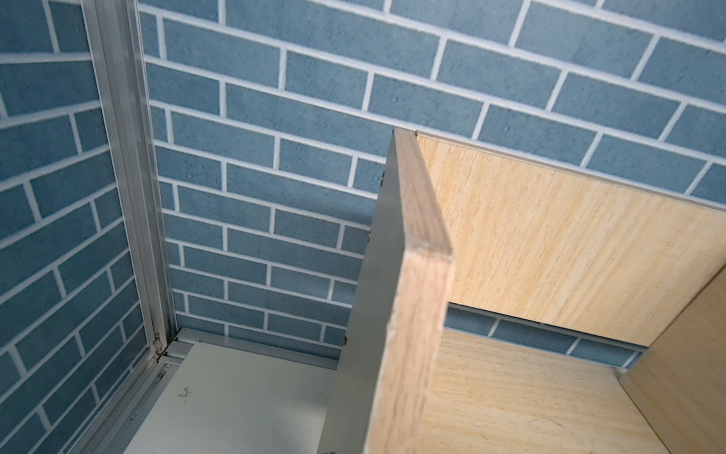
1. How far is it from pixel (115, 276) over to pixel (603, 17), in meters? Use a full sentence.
The vector from pixel (115, 276) to pixel (603, 17) has a length of 0.594 meters.
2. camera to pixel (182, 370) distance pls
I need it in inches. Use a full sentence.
Along the camera's viewing axis, pixel (182, 370) is 17.4 inches out.
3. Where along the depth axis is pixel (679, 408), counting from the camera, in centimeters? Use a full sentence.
The depth of pixel (679, 408) is 18.1 centimeters.
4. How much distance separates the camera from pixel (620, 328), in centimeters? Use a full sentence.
The distance between the lens and pixel (620, 328) is 20.7 centimeters.
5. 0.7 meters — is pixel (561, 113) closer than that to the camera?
yes
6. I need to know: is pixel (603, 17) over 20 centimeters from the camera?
yes
